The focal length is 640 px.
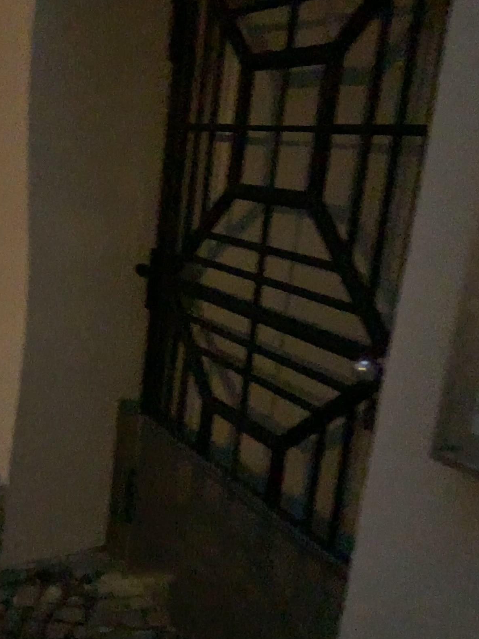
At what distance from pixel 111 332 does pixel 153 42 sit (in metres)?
0.96

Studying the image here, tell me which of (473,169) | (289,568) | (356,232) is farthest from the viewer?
(289,568)

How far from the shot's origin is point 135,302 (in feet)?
7.27

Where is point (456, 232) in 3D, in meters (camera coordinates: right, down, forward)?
(0.28, -0.11, 0.83)

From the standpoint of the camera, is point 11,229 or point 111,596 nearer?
point 111,596

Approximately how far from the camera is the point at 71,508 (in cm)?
228

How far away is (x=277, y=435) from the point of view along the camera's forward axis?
1826 mm

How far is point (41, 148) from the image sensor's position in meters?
1.97

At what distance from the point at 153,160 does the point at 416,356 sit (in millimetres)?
1466

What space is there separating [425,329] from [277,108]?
106cm

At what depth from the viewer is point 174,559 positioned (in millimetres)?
2088

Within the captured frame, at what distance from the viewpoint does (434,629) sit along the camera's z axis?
89 centimetres

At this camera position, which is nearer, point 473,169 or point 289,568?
point 473,169

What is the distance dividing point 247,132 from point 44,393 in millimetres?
1077

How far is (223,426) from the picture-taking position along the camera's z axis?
2066 mm

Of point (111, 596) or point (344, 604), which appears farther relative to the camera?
point (111, 596)

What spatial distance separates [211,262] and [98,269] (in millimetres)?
422

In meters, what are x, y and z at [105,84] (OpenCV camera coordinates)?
(-0.42, -0.73, 1.98)

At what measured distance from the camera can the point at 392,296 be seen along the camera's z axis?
4.41 feet

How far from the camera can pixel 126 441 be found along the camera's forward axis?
2.28 metres

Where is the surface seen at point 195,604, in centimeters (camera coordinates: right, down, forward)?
(-13, 87, 197)

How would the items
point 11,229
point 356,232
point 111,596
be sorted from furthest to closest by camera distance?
point 11,229 → point 111,596 → point 356,232

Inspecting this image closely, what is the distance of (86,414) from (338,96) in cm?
134
